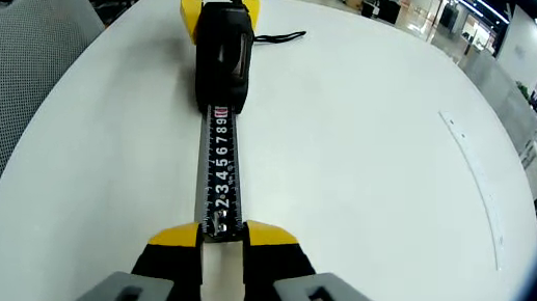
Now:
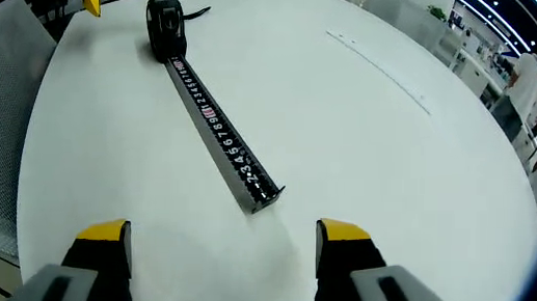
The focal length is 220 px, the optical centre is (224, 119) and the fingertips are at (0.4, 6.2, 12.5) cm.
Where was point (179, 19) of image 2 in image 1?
[242, 48]
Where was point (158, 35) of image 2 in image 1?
[207, 67]
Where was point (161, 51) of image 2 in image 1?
[203, 95]
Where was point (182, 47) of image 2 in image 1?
[239, 95]
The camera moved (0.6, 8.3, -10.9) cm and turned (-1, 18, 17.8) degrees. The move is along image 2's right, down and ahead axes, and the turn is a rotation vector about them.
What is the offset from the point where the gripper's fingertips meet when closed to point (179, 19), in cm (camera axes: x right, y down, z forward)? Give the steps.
Match in image 1: (242, 48)
Lens distortion: too large to triangulate
Depth ≈ 26.9 cm
Right of the camera ≈ -6.1 cm
Down from the camera ≈ -13.5 cm
Offset = (right, down, depth) - fingertips = (-6.1, -13.5, 26.9) - (0.4, 6.2, 12.5) = (-6.5, -19.7, 14.4) cm
Would closing now pinch that exact spot? no
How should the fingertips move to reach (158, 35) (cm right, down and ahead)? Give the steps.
Match in image 1: (207, 67)
Lens distortion: too large to triangulate
Depth ≈ 27.4 cm
Right of the camera ≈ -9.0 cm
Down from the camera ≈ -11.4 cm
Offset = (right, down, depth) - fingertips = (-9.0, -11.4, 27.4) - (0.4, 6.2, 12.5) = (-9.4, -17.6, 14.9) cm
Would closing now pinch that exact spot? no
